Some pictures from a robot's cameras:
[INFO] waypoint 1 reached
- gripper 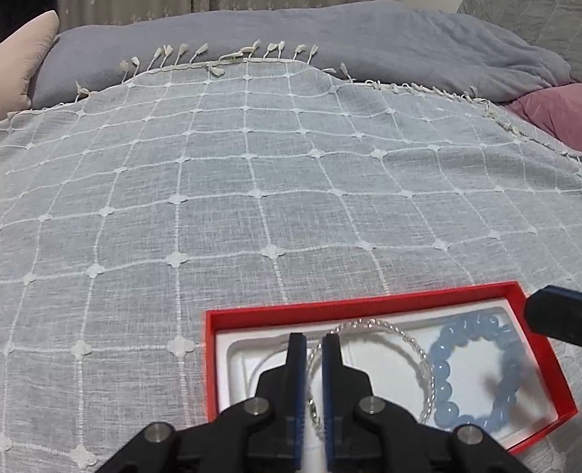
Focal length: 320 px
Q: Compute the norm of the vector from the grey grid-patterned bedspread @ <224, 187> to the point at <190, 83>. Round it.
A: 33 centimetres
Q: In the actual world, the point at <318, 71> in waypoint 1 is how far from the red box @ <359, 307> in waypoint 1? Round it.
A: 47 centimetres
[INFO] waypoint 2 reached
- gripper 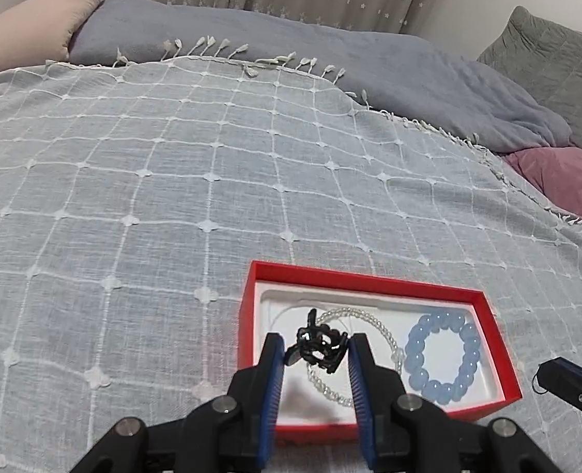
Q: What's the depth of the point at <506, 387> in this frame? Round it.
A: 16 centimetres
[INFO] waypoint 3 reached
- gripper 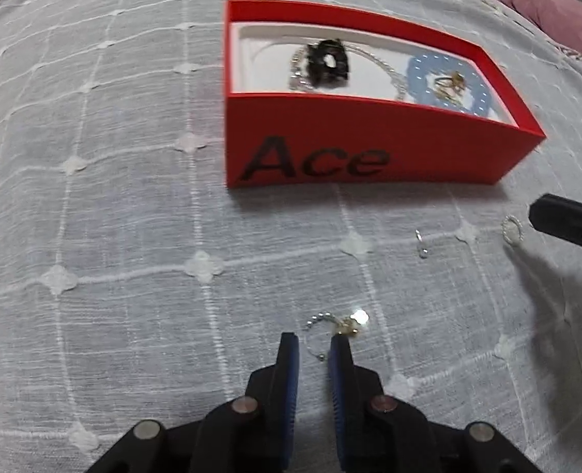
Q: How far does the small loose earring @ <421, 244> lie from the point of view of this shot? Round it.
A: 16 centimetres
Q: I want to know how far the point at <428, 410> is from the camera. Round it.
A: 12 centimetres
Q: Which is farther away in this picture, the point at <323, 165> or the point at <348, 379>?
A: the point at <323, 165>
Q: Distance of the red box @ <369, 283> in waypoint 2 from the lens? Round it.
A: 19 centimetres
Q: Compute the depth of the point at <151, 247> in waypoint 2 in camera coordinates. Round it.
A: 23 centimetres
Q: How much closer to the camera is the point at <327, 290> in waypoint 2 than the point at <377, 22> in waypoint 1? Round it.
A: 68 centimetres
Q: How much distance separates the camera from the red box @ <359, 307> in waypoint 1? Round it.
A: 14 centimetres
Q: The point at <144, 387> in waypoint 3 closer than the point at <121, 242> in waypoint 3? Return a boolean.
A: true
